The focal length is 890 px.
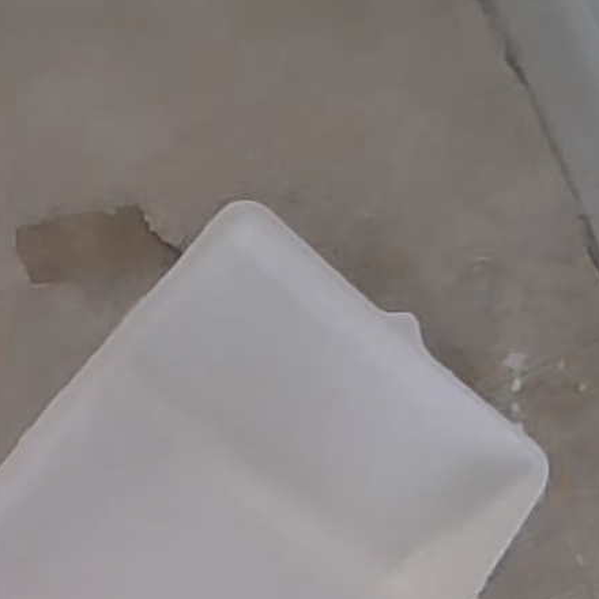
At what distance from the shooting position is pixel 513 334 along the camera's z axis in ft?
2.31

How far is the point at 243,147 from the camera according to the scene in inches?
26.15

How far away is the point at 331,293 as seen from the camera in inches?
23.22

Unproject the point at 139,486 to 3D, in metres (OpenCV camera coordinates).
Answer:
(-0.099, 0.116, 0.538)

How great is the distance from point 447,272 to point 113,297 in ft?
0.83

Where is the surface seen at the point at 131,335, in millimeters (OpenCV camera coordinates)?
(-104, 23, 543)

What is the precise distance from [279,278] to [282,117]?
0.15m

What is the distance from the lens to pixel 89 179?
638 millimetres

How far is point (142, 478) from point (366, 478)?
0.15 metres

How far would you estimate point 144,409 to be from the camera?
1.785 ft

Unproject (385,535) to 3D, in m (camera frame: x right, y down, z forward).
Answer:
(0.056, 0.155, 0.576)

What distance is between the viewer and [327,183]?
2.231 feet

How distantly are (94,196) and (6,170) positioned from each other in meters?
0.06

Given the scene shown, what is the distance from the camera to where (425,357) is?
59.7 cm

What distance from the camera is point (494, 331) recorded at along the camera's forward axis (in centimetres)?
70.1

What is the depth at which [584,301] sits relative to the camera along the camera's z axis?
0.72 metres
